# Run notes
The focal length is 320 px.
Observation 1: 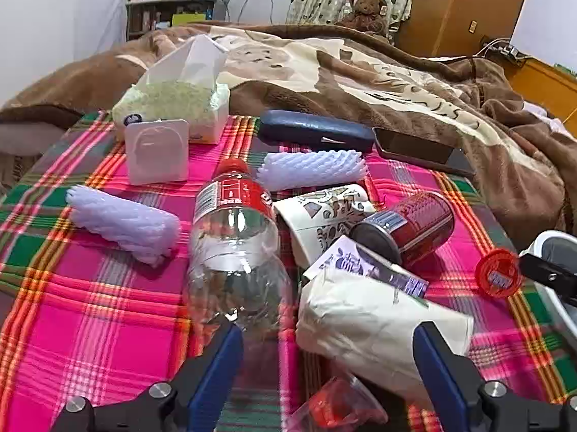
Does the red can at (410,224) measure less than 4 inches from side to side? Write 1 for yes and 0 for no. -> 1
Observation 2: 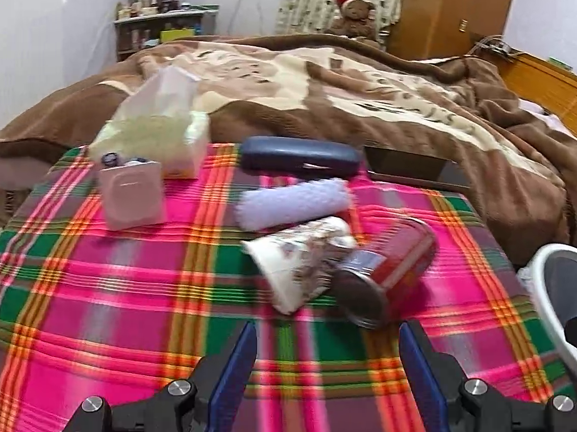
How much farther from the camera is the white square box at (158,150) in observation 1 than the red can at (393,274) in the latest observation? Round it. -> 2 inches
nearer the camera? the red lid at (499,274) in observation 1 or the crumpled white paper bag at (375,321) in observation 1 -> the crumpled white paper bag
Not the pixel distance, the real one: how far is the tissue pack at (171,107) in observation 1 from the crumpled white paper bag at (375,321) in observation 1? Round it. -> 12 inches
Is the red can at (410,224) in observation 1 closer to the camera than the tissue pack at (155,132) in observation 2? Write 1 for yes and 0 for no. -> 1
